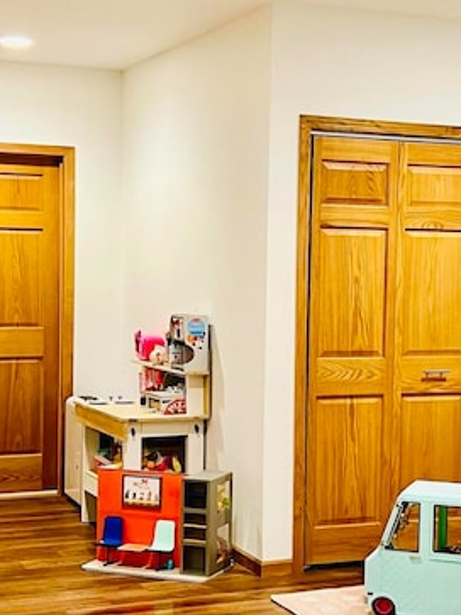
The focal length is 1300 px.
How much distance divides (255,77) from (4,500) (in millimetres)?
3099

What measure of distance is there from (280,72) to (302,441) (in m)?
1.61

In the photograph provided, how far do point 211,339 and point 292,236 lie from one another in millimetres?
823

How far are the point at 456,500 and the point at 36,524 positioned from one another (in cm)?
273

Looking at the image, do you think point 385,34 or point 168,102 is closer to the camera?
point 385,34

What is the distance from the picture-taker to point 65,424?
24.9ft

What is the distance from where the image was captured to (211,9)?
5.76m

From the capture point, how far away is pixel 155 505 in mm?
5838

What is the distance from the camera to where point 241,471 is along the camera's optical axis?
586cm

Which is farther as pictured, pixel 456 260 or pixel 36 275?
pixel 36 275

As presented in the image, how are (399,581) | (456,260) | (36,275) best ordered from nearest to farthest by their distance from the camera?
(399,581), (456,260), (36,275)

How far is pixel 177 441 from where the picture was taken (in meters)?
6.34

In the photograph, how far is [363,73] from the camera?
18.9ft

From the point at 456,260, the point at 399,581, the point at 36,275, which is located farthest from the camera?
the point at 36,275

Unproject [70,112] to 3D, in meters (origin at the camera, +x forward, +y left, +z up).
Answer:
(7.57, 0.92, 1.12)

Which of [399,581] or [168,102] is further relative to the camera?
[168,102]

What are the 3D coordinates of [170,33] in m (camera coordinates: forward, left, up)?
(6.36, 0.29, 1.33)

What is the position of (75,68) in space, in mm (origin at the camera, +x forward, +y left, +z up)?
(7578, 893, 1380)

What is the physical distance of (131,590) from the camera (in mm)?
5517

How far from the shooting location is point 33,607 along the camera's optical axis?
5.24 metres

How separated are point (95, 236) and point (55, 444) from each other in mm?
1245

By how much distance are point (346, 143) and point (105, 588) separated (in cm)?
221

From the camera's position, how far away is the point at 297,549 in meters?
5.71
